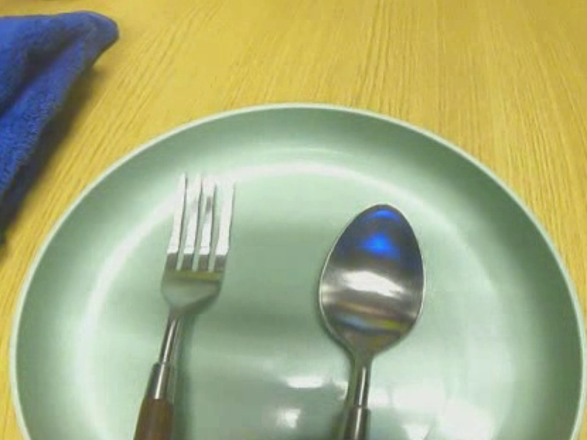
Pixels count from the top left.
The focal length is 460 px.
- Please tell me the depth of the spoon @ (362, 357) as seen from the camera. No need to be exact. Don't use digits.
- fifteen centimetres
- Is it the point at (23, 65) or the point at (41, 389) that's farther from the camera?
- the point at (23, 65)
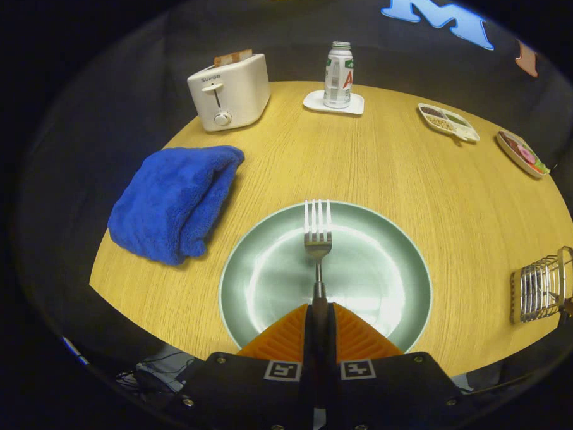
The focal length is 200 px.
- Please tell me the depth of the folded blue towel @ (172, 202) as seen from the camera. No need to be exact. Don't use digits.
- nineteen centimetres
- Is it the can @ (338, 76) or the pale green round plate @ (381, 275) that's farther from the camera?
- the can
